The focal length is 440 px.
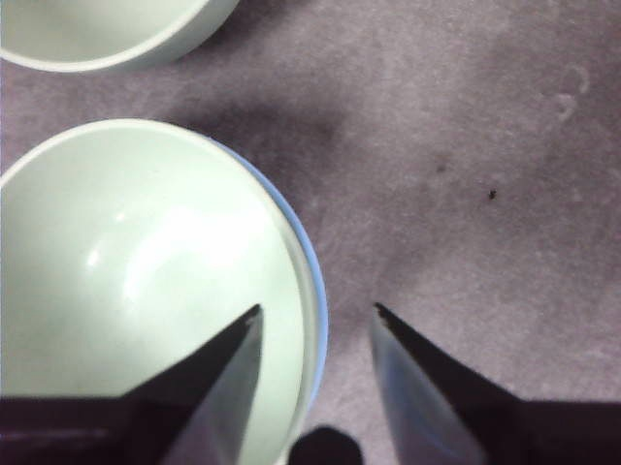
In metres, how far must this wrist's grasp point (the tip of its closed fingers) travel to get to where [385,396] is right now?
0.032

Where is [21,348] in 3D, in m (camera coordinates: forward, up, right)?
(0.175, -0.047, -0.119)

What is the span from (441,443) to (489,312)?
0.402 ft

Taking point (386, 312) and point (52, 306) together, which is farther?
point (52, 306)

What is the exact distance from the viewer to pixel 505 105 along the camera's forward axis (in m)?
0.184

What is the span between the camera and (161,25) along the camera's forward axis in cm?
19.8

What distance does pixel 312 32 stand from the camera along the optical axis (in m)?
0.194

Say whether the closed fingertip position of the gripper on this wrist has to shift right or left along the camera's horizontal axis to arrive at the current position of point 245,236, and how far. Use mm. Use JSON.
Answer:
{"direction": "left", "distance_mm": 31}

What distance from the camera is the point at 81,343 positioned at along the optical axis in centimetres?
19.1

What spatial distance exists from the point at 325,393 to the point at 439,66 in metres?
0.155

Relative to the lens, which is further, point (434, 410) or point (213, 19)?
point (213, 19)

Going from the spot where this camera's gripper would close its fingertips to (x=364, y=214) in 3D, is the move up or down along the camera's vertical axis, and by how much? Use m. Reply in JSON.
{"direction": "up", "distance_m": 0.033}

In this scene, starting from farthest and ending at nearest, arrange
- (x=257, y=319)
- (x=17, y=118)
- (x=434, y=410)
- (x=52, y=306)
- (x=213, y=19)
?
(x=17, y=118) → (x=52, y=306) → (x=213, y=19) → (x=257, y=319) → (x=434, y=410)

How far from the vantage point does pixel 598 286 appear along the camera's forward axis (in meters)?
0.185

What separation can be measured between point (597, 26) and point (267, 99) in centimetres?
14.0

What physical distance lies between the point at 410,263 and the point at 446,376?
10.8 centimetres

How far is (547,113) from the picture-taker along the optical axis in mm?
182

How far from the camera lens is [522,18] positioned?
0.593 feet

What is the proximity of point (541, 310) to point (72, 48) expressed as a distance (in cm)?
22.2

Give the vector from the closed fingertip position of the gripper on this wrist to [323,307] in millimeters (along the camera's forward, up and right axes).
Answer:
(10, 1, 2)

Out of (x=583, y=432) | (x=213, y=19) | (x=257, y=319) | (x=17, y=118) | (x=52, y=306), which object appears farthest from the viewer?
(x=17, y=118)

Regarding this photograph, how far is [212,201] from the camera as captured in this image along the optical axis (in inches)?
7.25

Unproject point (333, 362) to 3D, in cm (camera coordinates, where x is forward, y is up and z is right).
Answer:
(20.3, -6.1, 0.7)

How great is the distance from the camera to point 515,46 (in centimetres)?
18.2

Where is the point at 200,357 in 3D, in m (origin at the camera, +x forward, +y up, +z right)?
(0.094, -0.027, -0.025)

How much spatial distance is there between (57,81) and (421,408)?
0.726 feet

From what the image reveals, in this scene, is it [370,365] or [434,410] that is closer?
[434,410]
